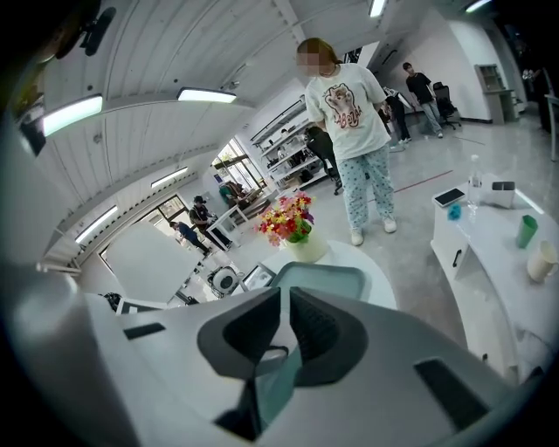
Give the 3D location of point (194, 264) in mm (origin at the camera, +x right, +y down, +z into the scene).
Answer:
(-202, 96, 260)

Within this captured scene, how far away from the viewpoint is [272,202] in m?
4.23

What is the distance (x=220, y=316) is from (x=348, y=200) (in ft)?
3.58

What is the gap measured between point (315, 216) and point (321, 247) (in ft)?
5.62

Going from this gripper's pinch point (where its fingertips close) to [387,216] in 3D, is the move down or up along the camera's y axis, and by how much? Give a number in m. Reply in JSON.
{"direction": "up", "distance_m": 0.102}

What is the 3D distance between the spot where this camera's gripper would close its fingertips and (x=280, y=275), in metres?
0.28

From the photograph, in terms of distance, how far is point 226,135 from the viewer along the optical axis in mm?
3536

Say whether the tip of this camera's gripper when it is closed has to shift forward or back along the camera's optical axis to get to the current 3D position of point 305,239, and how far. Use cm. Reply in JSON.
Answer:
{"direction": "forward", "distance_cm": 22.6}

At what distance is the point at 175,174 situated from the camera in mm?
2851

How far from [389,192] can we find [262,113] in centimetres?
463.4

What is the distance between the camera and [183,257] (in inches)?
9.79

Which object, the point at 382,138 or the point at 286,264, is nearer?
the point at 286,264

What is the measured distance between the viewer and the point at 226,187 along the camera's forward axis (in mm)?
5084

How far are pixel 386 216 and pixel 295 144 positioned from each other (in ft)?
8.84

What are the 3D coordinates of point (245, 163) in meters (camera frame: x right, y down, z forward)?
(-1.494, -2.319, 4.911)

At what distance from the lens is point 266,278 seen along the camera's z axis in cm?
39.1

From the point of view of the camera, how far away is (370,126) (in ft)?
2.03

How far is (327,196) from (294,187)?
1.25 m

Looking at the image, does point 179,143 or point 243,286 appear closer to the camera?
point 243,286

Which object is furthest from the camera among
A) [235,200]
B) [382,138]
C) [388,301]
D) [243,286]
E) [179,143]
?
[235,200]

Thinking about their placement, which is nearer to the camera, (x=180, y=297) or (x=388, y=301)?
(x=388, y=301)

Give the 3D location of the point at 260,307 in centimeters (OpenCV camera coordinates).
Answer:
(-1.5, 5.5, 7.6)

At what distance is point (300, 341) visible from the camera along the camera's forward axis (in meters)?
0.08

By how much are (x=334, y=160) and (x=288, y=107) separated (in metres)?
3.19

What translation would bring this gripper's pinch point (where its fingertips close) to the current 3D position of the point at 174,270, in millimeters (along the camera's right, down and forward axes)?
(-214, 45, 108)

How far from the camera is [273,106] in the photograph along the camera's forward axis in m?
3.44

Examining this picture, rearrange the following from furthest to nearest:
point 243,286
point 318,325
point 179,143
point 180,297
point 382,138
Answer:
point 179,143
point 382,138
point 243,286
point 180,297
point 318,325
